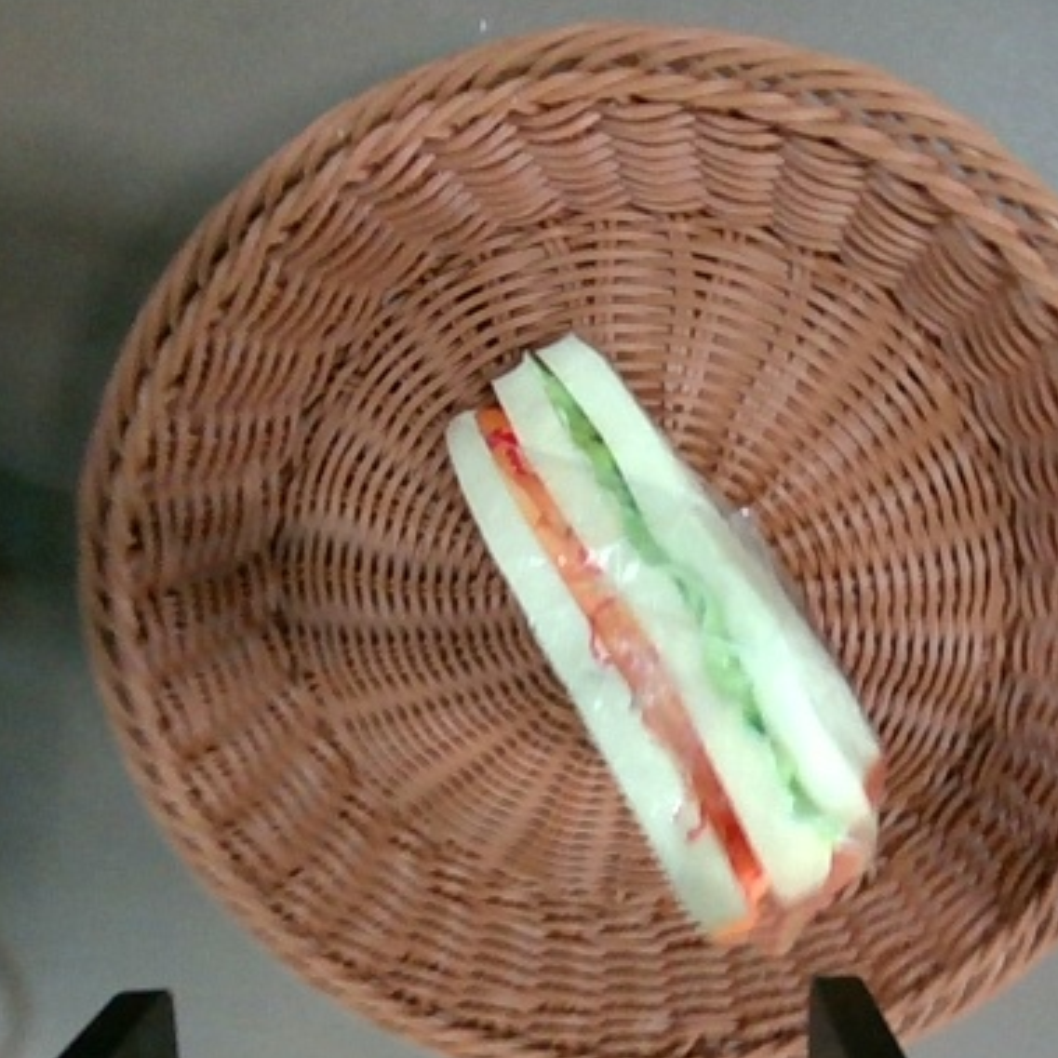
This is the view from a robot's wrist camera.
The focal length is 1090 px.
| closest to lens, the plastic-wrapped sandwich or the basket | the plastic-wrapped sandwich |
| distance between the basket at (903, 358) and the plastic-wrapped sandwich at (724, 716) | 0.123 m |
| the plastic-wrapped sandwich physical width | 0.054 m |
